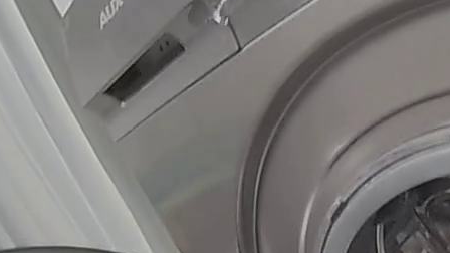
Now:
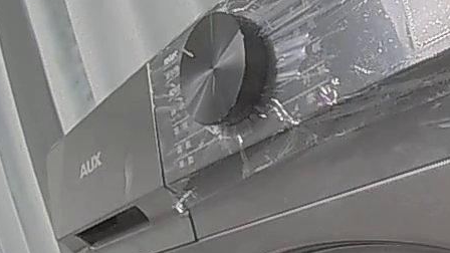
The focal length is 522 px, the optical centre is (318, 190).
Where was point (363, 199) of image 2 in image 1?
out of view
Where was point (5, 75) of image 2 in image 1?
out of view
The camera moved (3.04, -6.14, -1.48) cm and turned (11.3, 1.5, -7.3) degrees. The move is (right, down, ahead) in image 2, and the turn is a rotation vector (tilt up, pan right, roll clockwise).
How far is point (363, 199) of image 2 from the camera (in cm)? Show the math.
Match in image 1: out of view, so can't triangulate
Estimated depth ≈ 24.3 cm
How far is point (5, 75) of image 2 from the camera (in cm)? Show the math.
Match in image 1: out of view, so can't triangulate
Estimated depth ≈ 131.3 cm
